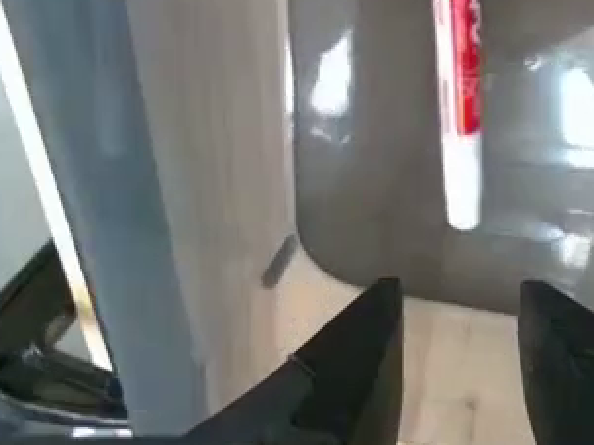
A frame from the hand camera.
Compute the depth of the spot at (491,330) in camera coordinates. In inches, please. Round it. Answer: 8 in
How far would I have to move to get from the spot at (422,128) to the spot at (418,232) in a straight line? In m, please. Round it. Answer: 0.03 m
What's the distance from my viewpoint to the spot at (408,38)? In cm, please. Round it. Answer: 15 cm
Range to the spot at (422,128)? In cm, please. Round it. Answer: 17 cm
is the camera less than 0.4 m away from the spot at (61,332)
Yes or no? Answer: Yes
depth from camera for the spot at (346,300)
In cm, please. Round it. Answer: 21 cm
